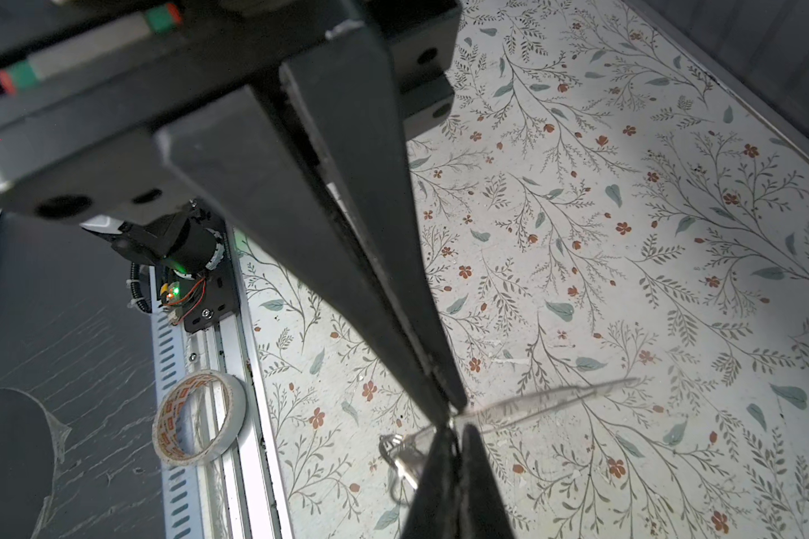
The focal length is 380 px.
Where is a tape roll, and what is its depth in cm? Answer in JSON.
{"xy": [170, 451], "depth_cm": 41.0}
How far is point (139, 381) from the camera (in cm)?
47.2
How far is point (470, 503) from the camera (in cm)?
6.8
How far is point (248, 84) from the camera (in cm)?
7.1
